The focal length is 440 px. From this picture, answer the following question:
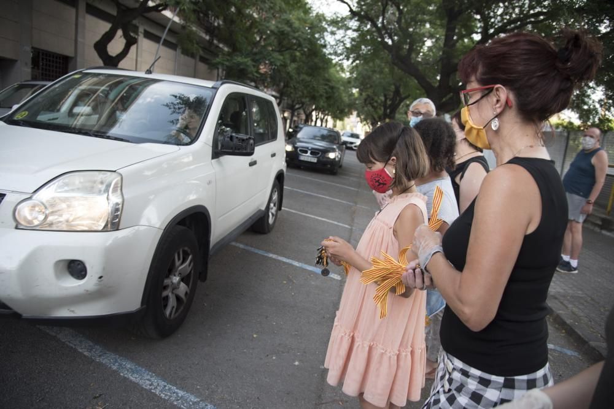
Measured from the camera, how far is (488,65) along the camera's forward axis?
1377 mm

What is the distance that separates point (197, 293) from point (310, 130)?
12.6 metres

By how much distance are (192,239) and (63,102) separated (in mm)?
1697

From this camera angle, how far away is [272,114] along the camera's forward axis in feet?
19.9

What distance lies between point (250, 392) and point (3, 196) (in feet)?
5.87

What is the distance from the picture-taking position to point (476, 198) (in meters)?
1.29

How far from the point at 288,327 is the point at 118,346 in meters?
1.30

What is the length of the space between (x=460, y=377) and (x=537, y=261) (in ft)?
1.57

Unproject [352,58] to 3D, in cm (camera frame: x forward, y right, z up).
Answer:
(1864, 193, 625)

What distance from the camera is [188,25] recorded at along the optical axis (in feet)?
45.0

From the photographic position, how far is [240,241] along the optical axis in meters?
5.78

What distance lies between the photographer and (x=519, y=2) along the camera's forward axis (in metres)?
11.8

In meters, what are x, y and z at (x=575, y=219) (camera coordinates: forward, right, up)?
(5.93, 3.65, -0.21)

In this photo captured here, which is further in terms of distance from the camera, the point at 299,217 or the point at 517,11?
the point at 517,11

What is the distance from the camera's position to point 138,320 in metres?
2.71

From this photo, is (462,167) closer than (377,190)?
No

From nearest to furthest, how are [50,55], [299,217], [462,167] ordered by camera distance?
[462,167] → [299,217] → [50,55]

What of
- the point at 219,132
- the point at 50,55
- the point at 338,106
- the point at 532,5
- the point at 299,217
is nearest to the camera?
the point at 219,132

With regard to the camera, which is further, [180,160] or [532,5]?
[532,5]

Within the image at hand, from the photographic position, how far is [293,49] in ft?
70.4

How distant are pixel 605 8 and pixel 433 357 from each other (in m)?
7.10

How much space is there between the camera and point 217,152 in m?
3.66

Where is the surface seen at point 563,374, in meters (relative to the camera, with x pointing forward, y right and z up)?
(3.50, 2.06, -1.37)
